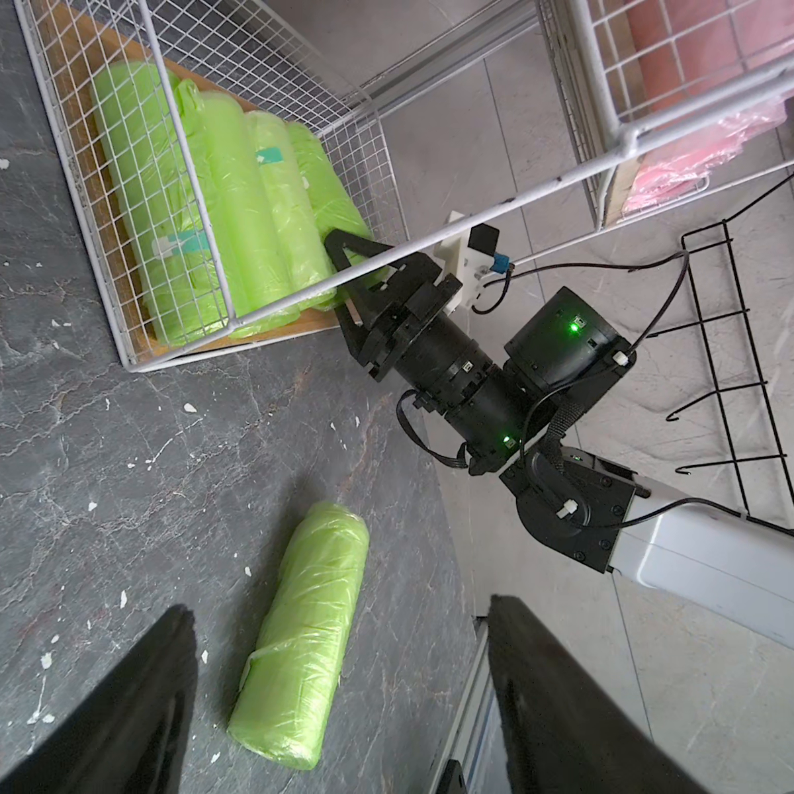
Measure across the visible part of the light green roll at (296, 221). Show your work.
True span ~ 12.0 cm
Edges: (267, 113), (314, 284)
Span in pixels = sqrt((314 - 267)**2 + (284 - 113)**2) = 177 px
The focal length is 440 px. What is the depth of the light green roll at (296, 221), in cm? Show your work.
Depth = focal length * true span / span in pixels = 440 * 12.0 / 177 = 29.8 cm
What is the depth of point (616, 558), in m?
0.288
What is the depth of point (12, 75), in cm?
22.5
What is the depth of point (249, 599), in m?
0.283
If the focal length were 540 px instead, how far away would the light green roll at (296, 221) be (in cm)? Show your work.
Depth = focal length * true span / span in pixels = 540 * 12.0 / 177 = 36.6 cm
